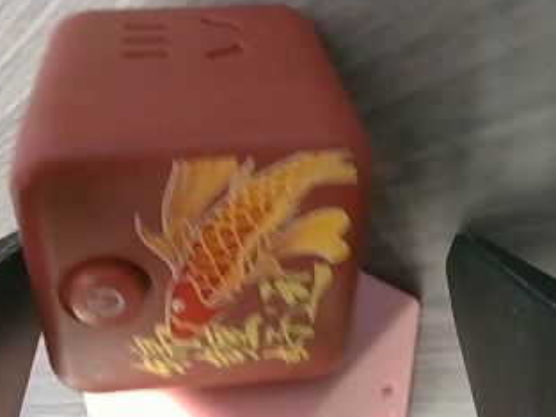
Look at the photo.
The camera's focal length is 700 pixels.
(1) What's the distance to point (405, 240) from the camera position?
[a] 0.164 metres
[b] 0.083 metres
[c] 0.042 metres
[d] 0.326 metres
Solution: a
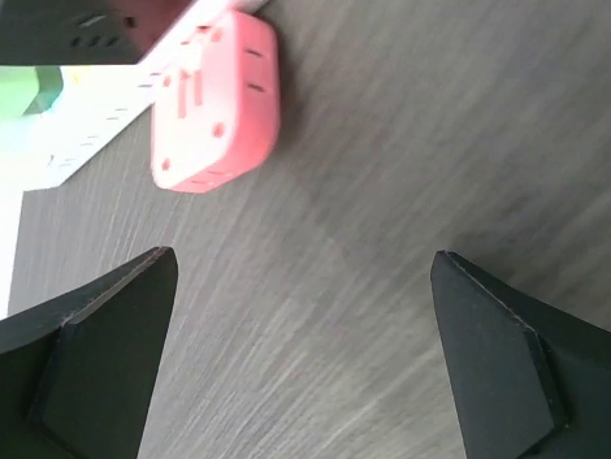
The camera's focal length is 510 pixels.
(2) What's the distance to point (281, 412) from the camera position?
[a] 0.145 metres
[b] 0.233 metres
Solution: b
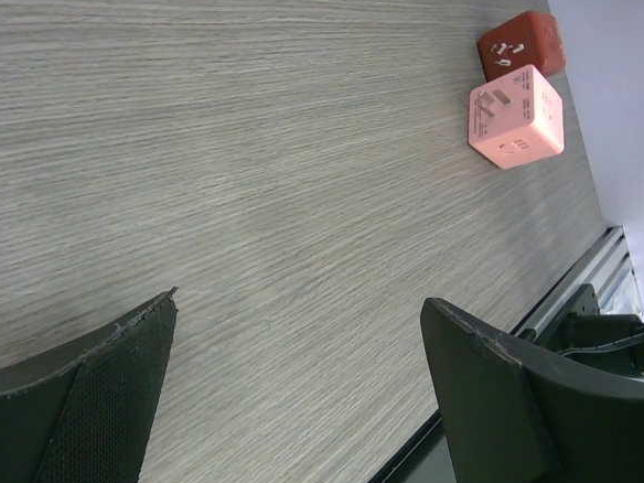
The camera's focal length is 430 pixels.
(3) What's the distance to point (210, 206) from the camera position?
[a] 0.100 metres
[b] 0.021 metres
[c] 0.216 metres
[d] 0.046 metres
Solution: c
